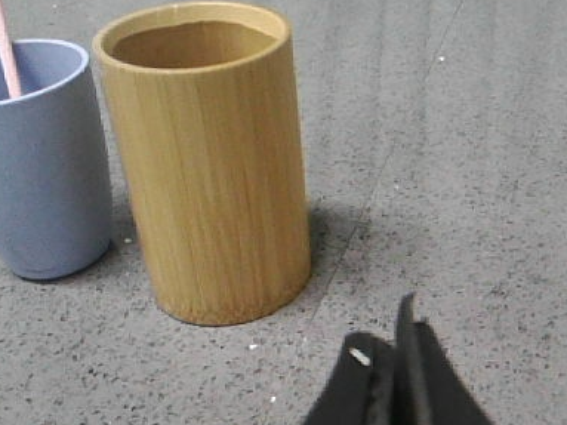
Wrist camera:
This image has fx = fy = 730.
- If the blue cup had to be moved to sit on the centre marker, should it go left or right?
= right
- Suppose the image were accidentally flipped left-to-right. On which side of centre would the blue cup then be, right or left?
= right
